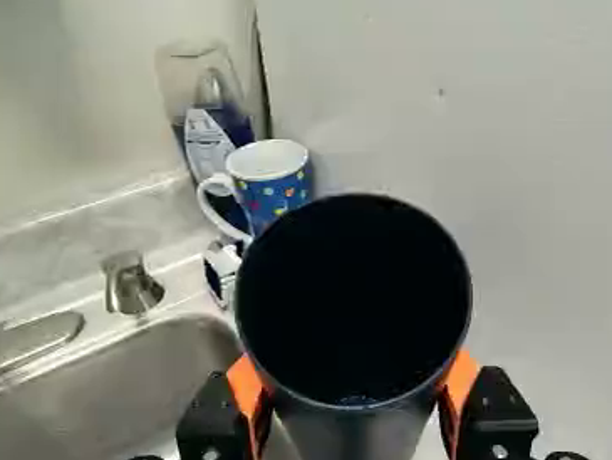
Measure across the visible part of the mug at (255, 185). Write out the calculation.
Actual size ≈ 14.0 cm
Endpoints: (209, 218), (305, 151)
Size in pixels = √((305 − 209)² + (218 − 151)²) = 117 px
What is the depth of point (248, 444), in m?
0.134
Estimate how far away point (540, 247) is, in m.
0.232
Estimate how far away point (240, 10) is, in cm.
45.8
